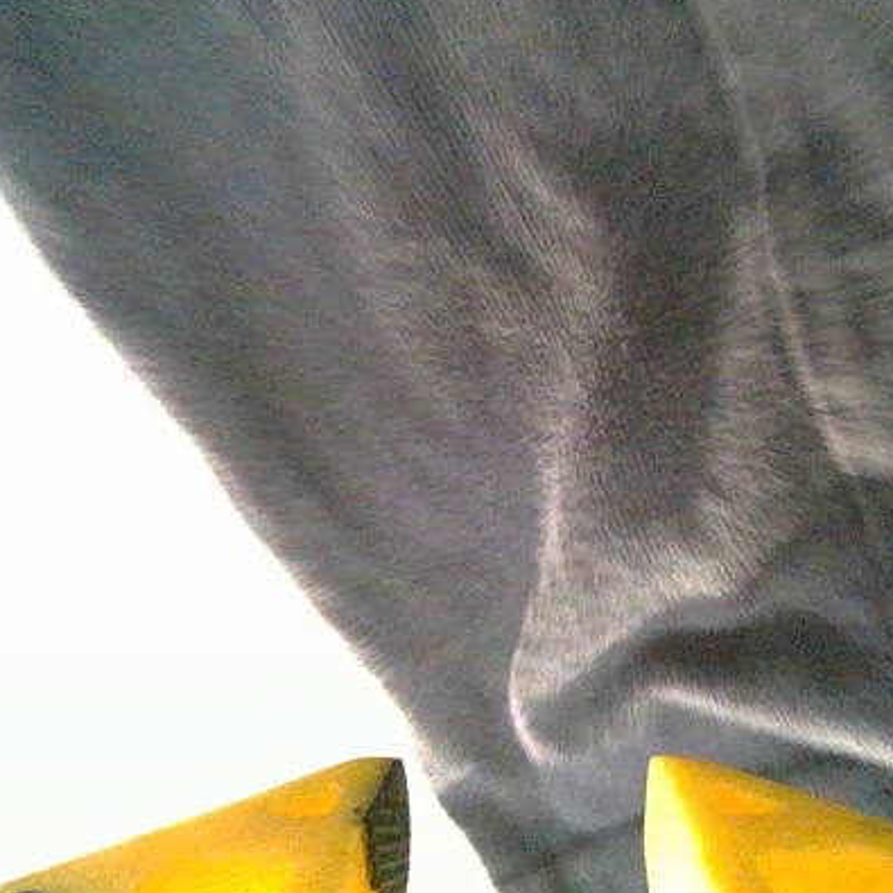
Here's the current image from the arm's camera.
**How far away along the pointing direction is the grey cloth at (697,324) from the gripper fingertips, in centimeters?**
2.7 cm

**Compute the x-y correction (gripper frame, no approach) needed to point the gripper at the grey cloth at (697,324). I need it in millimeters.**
Right 19 mm, then up 43 mm

